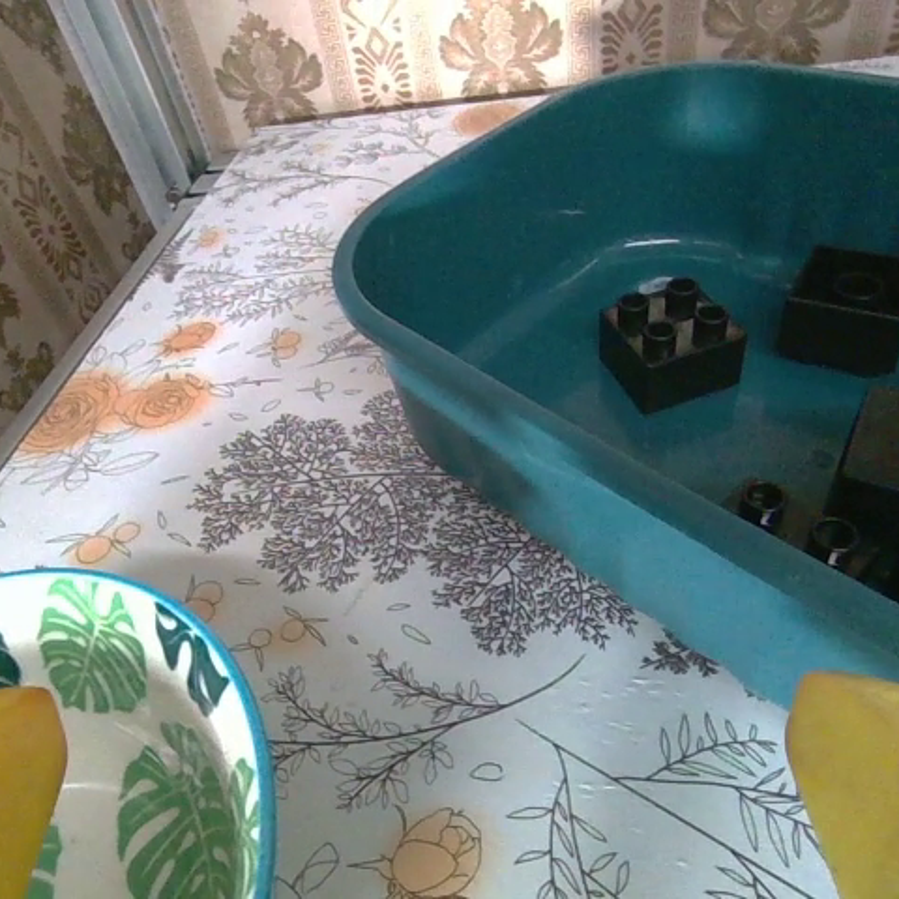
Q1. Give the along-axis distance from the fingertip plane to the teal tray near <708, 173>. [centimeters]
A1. 19.7 cm

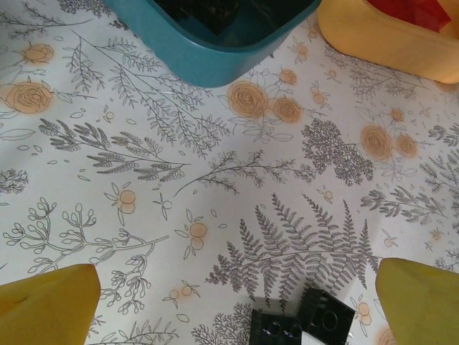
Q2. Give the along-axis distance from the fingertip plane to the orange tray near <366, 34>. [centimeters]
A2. 24.6 cm

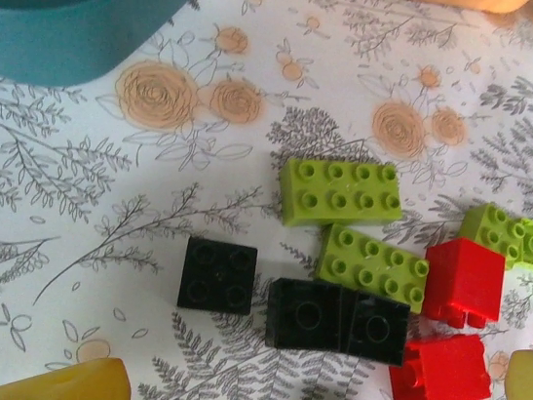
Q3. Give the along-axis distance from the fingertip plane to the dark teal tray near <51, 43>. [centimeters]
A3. 8.9 cm

